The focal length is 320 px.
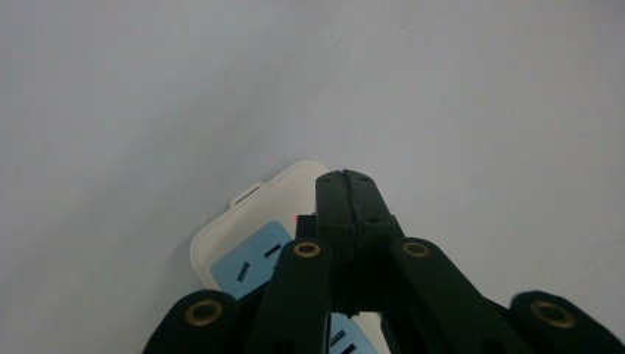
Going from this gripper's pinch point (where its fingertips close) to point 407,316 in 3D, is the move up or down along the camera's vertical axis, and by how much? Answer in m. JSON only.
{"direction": "down", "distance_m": 0.019}

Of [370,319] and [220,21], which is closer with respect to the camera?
[370,319]

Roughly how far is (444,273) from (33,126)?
0.213 meters

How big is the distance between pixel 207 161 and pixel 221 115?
0.028m

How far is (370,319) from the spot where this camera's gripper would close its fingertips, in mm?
54

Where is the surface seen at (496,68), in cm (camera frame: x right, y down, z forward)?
(11.4, -6.8, 19.8)

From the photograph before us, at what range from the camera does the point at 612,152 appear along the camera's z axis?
0.613 feet

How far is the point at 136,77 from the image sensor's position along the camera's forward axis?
0.182 m

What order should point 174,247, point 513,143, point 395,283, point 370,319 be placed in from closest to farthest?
point 395,283 → point 370,319 → point 174,247 → point 513,143

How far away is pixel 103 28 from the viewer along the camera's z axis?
0.620 feet

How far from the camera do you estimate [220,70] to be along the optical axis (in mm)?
186

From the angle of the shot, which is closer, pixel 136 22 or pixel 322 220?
pixel 322 220

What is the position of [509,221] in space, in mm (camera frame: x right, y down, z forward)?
(107, 24, 172)

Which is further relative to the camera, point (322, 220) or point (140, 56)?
point (140, 56)

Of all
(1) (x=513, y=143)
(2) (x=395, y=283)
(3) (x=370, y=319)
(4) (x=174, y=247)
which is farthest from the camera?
(1) (x=513, y=143)

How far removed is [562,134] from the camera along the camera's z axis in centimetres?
18.8

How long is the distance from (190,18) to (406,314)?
0.668 ft

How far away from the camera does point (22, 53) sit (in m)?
0.182

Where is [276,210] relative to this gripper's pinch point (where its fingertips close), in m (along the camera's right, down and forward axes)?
(-0.025, 0.007, 0.026)

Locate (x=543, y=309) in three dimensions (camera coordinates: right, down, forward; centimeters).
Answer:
(3.9, 2.2, 5.4)

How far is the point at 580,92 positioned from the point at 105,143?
280 millimetres

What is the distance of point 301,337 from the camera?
1.87 inches

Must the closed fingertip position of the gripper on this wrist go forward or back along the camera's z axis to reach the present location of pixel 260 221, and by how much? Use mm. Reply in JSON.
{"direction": "forward", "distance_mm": 24}

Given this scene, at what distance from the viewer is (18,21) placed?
0.187 meters

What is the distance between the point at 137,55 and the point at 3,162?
0.292ft

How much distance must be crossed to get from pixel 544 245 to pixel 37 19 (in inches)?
12.40

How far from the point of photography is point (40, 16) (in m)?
0.188
